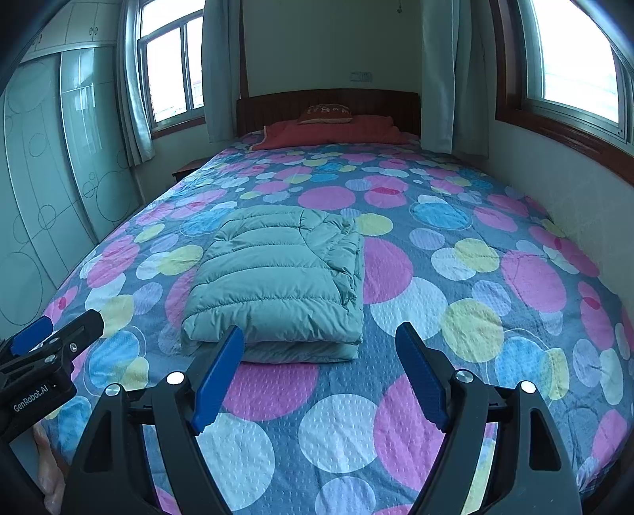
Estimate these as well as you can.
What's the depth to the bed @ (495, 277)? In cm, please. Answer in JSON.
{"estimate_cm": 35}
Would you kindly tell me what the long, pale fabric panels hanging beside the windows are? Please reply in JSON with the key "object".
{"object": "curtains"}
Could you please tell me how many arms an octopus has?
Eight arms
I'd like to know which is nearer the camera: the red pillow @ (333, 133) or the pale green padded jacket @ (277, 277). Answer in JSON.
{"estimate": "pale green padded jacket"}
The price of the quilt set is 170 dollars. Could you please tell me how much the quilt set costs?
The quilt set costs 170 dollars.
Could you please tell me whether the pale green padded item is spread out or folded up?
Folded up
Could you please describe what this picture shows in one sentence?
The picture shows a bedroom with a large bed under a colourful circle-patterned cover, a folded pale green padded item on top, red pillows at the far end, and two black and blue grippers in the foreground.
